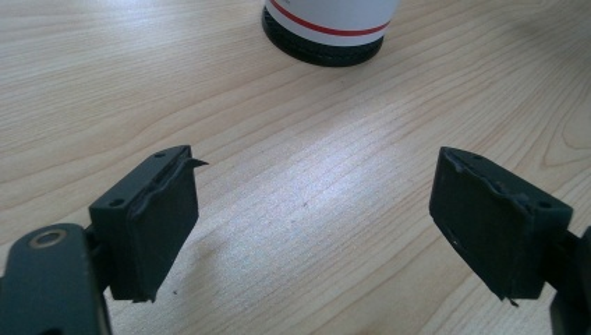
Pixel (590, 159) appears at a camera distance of 176 millimeters.
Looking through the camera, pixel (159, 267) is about 78 millimeters away.
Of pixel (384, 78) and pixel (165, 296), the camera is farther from pixel (384, 78).
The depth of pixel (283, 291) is 117 millimeters.
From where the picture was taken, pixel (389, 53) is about 202 millimeters away.
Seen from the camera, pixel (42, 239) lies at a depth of 64 millimeters.
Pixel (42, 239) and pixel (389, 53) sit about 202 millimeters from each other.
